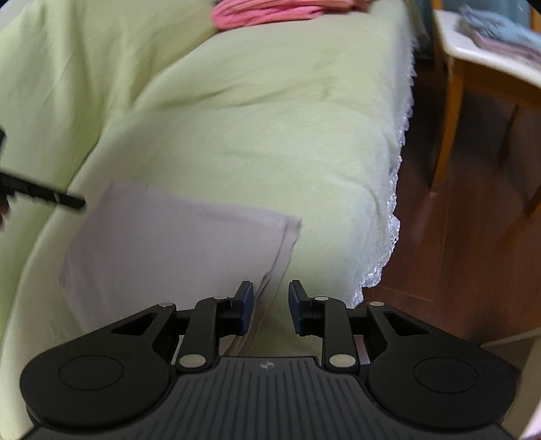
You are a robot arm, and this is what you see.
(1) Point column 336, row 410 is how far from the camera in cm? Tell me briefly.
Solution: 4.0 centimeters from the camera.
(2) Which is closer to the camera if you compare point column 428, row 303 and point column 324, row 156? Tell me briefly.
Solution: That would be point column 324, row 156.
(3) Which is nearer to us in this shot, point column 361, row 66 or point column 289, row 349? Tell me briefly.
Solution: point column 289, row 349
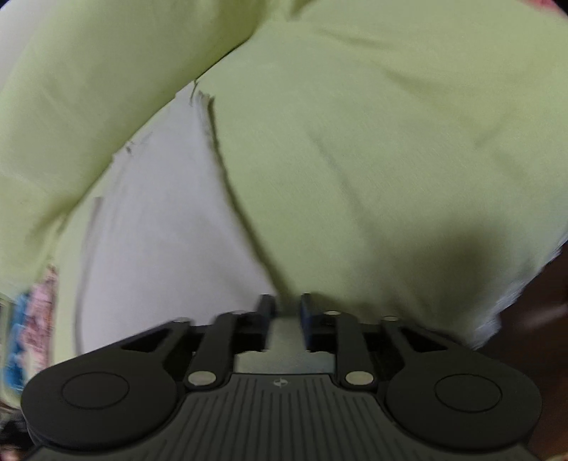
(4) Point column 209, row 117 is how far from the camera in cm? Tell me briefly.
Solution: 34.5 centimeters from the camera.
(5) Which is closer to the camera if you compare point column 318, row 36 and point column 484, row 181? Tell me briefly.
Solution: That would be point column 484, row 181.
(6) Which is nearer to us in this shot, point column 414, row 246 or point column 143, row 101? Tell me briefly.
Solution: point column 414, row 246
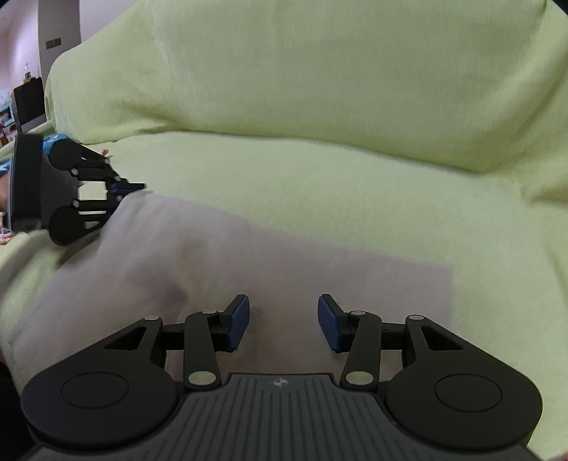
(7) Point column 448, row 71 is how far from the camera in cm? Tell me briefly.
Solution: 30.6 centimeters from the camera.
(8) Which is closer to the camera if you compare point column 123, row 54 and point column 453, row 315? Tell me briefly.
Solution: That would be point column 453, row 315.
(9) Which is nearer to us in this shot, point column 358, row 362 or point column 413, row 188? Tell me briefly.
Solution: point column 358, row 362
